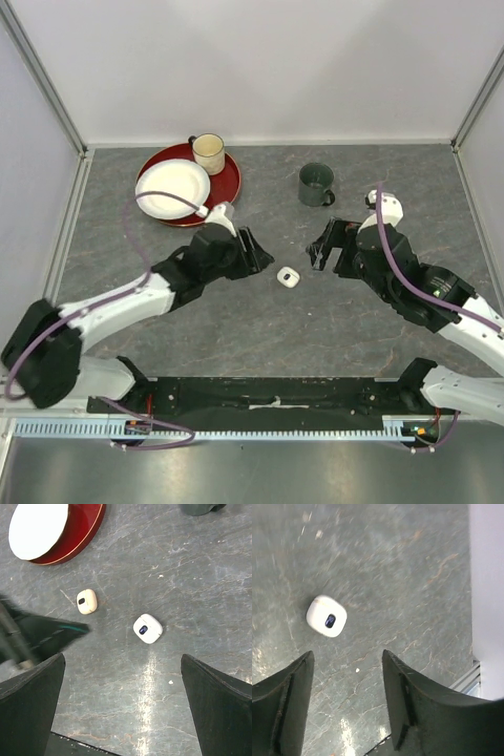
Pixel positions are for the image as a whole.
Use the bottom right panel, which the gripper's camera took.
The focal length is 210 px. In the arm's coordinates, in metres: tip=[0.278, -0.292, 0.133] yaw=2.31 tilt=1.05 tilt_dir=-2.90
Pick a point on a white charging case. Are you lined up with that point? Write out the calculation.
White charging case: pixel (327, 616)
Where the gripper would land if lowered straight down: (283, 645)
Offset right in the image ≈ 0.047 m
Offset up in the image ≈ 0.035 m
Image right, in the arm's axes = (cos(yaw), sin(yaw)) = (cos(2.31), sin(2.31)) = (-0.674, 0.739)
Image up, in the arm's axes = (-sin(yaw), cos(yaw)) = (-0.739, -0.674)
Move = offset right × image right + offset up × image up = 0.047 × (-0.674, 0.739) + 0.035 × (-0.739, -0.674) = (-0.058, 0.011) m
New position = tip + move = (0.278, -0.292) + (-0.058, 0.011) = (0.220, -0.281) m
Distance to move = √((-0.058)² + 0.011²) = 0.059 m
Lined up (within 0.02 m)? 0.059 ≥ 0.02, so no
